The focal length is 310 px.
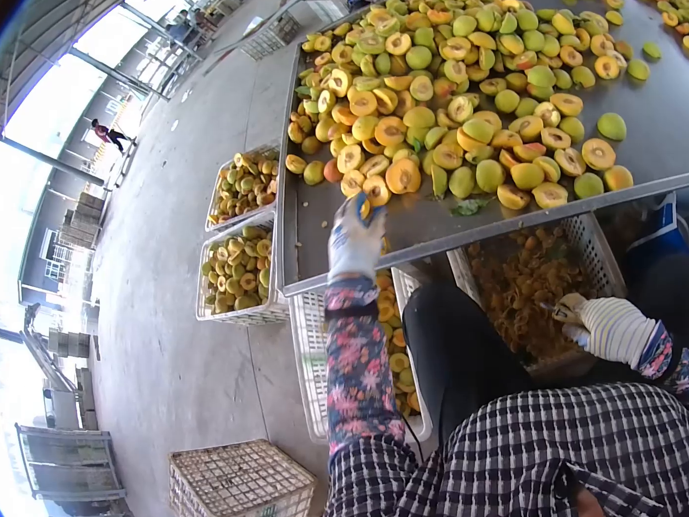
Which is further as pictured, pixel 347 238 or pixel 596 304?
pixel 347 238

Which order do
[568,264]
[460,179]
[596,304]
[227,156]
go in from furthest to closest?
[227,156] > [568,264] > [460,179] > [596,304]

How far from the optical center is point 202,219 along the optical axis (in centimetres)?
224.8

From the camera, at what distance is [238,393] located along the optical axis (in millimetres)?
1393

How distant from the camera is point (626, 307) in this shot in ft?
0.854

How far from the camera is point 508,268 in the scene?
825mm

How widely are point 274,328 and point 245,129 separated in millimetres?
1658

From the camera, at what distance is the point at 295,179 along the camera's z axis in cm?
83.9

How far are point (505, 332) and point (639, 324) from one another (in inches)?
20.54

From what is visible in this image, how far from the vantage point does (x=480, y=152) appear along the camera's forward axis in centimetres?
50.6

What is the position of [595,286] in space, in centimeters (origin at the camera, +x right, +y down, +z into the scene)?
(63.8, 6.2, 58.6)

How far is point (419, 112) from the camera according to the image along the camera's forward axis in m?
0.586

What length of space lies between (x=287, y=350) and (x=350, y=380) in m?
0.940

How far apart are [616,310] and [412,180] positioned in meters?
0.452

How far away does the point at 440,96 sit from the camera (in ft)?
2.022

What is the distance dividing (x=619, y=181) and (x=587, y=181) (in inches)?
2.59

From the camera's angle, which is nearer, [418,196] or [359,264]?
[359,264]

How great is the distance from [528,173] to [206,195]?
240.4 cm

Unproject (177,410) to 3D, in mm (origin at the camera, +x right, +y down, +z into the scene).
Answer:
(-1265, 1038, 1763)

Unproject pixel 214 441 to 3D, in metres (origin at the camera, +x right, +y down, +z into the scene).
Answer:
(-0.816, 1.026, 1.433)

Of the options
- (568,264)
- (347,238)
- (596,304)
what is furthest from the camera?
(568,264)

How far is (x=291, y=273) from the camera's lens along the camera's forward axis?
715mm

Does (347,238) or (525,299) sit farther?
(525,299)
